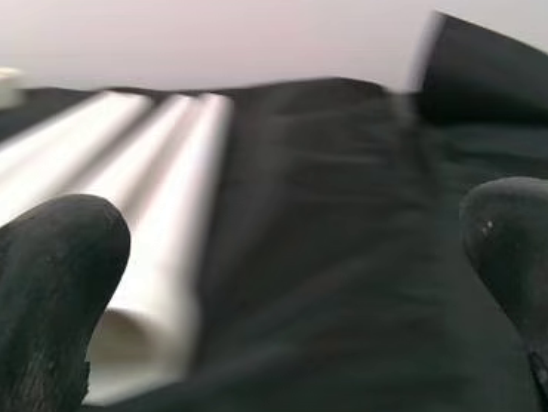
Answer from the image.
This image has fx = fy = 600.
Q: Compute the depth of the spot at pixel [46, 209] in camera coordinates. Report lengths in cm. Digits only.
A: 8.4
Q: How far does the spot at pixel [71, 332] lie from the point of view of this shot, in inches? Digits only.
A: 3.0
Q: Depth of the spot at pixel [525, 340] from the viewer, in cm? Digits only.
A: 8.3
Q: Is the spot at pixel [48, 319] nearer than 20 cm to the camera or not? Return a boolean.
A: True
